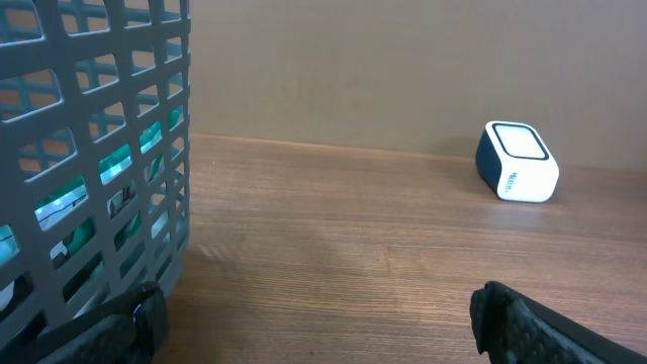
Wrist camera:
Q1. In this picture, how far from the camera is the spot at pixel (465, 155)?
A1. 64.2 cm from the camera.

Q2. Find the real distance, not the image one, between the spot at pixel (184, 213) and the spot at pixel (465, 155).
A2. Straight line: 53.7 cm.

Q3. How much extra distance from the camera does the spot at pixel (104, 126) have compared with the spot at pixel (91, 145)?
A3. Looks like 14.4 cm.

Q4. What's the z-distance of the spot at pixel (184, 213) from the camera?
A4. That's 29.8 cm.

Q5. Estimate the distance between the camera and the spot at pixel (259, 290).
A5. I'd estimate 31.6 cm.

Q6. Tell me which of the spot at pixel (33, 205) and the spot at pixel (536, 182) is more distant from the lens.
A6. The spot at pixel (536, 182), I'd say.

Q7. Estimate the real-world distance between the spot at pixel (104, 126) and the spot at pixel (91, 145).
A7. About 17.4 cm.

